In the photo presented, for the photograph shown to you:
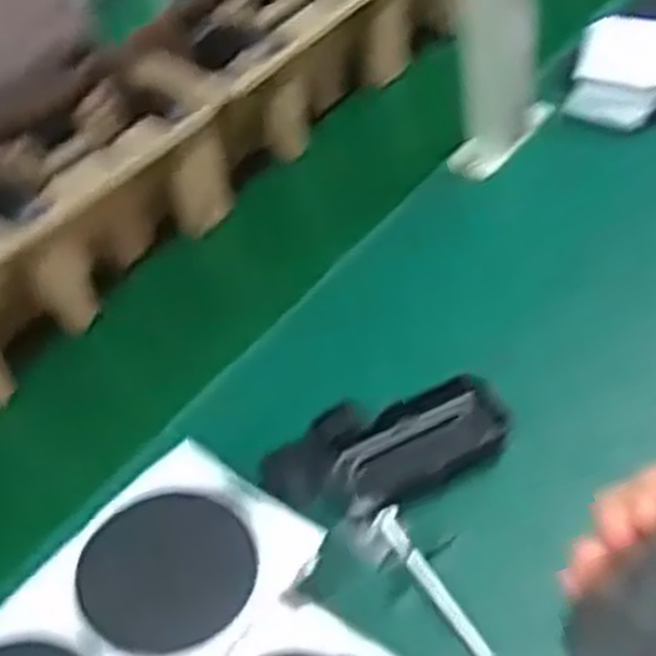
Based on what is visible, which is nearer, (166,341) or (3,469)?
(3,469)

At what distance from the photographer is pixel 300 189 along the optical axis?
33.05 inches

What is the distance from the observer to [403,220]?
723 mm

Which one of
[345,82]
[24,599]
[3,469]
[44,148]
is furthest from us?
[345,82]

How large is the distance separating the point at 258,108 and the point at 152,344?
20.6cm

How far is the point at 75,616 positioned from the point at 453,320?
1.182 ft

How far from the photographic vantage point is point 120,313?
0.76m

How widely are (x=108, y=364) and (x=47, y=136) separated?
0.18m

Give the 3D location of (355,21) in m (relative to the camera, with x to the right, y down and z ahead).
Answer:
(0.024, -0.273, 0.815)

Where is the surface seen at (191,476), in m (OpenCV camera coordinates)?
(-0.075, 0.082, 0.514)

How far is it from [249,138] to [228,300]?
139 millimetres

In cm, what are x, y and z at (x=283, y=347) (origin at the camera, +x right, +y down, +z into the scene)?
(-3.3, 1.5, 69.0)

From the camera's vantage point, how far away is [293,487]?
571 millimetres

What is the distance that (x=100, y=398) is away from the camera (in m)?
0.70

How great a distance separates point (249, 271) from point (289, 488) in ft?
0.91

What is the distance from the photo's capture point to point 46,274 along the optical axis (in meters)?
0.66

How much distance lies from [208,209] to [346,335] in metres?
0.16

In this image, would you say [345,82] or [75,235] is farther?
[345,82]

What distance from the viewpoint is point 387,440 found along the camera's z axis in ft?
1.90

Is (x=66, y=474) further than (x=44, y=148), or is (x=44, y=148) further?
(x=44, y=148)

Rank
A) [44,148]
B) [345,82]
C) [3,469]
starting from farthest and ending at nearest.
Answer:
[345,82]
[44,148]
[3,469]

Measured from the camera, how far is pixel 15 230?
633mm

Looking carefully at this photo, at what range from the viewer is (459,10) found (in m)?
0.70
